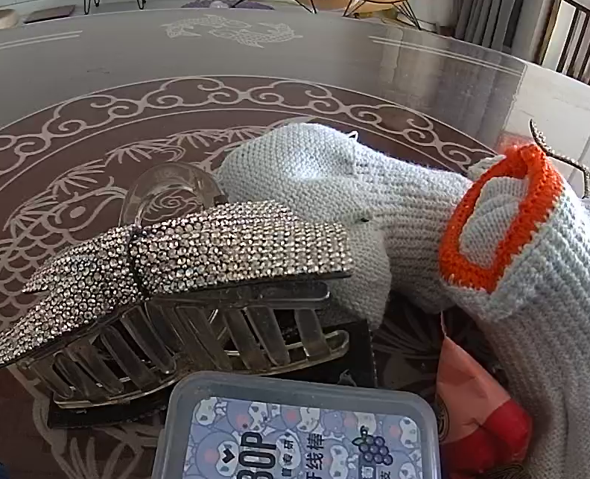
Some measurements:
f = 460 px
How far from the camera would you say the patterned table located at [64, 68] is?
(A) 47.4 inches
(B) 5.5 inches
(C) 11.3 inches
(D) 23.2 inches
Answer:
C
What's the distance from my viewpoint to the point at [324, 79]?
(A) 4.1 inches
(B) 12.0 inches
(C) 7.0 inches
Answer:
B
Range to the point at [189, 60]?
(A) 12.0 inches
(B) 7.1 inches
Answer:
A
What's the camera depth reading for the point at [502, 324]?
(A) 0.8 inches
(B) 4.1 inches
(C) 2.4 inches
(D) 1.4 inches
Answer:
B
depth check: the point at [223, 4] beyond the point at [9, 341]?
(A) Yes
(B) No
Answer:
A
